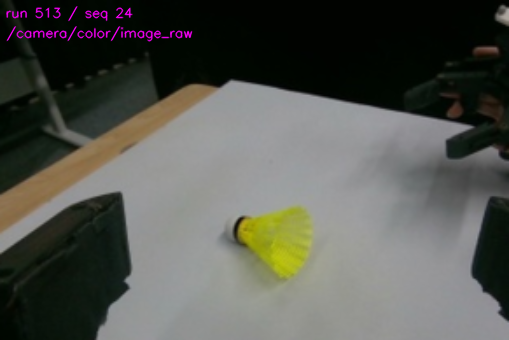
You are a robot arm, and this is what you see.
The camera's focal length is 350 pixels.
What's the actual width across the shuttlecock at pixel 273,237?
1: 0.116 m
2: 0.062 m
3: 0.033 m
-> 2
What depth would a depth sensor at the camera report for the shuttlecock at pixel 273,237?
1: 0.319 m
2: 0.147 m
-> 1
